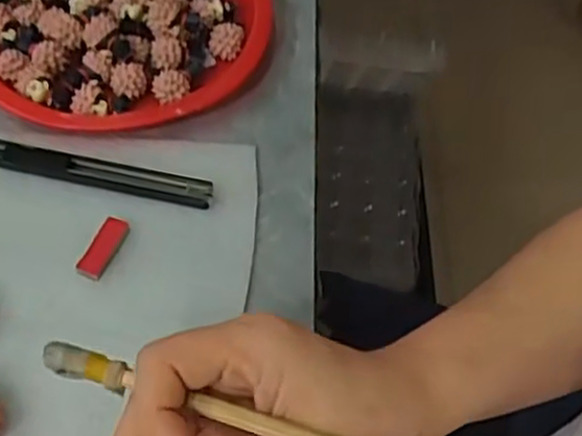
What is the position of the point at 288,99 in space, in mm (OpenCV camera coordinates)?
(-1, -69, 433)

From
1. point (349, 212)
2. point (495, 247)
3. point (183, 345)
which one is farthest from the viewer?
point (495, 247)

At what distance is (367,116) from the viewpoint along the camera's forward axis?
1258 mm

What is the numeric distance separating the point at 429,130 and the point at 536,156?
0.787ft

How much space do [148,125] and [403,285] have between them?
0.697 meters

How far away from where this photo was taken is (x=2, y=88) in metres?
0.403

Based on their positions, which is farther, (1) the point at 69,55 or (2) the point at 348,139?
(2) the point at 348,139

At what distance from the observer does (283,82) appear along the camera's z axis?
44.1 cm

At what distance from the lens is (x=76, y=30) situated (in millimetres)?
420

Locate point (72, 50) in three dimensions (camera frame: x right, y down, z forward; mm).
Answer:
(-125, -96, 425)

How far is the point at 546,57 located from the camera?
1533 mm

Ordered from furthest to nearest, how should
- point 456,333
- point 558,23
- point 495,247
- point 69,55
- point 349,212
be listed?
1. point 495,247
2. point 558,23
3. point 349,212
4. point 69,55
5. point 456,333

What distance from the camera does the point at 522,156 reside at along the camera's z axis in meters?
1.634

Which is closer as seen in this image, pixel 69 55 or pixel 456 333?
pixel 456 333

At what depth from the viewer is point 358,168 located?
1.152 meters

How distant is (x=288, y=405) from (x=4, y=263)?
0.603ft

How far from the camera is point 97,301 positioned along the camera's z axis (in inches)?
13.93

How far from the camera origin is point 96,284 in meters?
0.358

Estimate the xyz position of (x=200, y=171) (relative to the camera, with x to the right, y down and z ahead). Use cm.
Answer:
(-4.8, -2.4, 39.3)

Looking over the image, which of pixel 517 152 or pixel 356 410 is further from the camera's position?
pixel 517 152

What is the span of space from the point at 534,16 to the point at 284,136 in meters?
1.285

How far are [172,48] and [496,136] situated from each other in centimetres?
128.7

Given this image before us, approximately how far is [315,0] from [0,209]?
247mm
